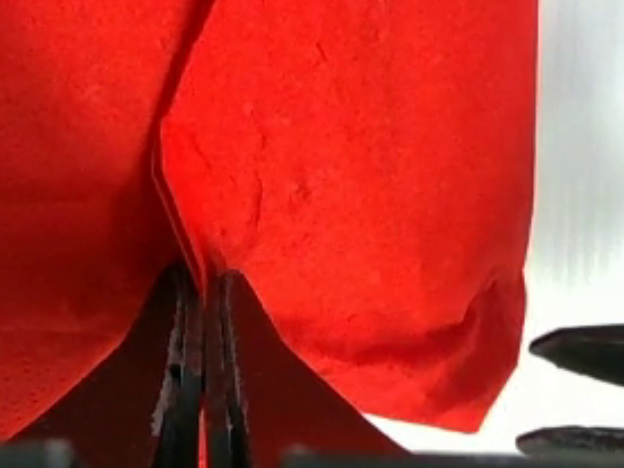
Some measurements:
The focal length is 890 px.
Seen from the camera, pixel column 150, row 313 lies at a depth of 4.7 in.
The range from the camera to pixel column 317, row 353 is 6.8 in.
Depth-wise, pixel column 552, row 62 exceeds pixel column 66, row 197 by 2.5 in.
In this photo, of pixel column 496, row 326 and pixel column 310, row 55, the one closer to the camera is pixel column 310, row 55.
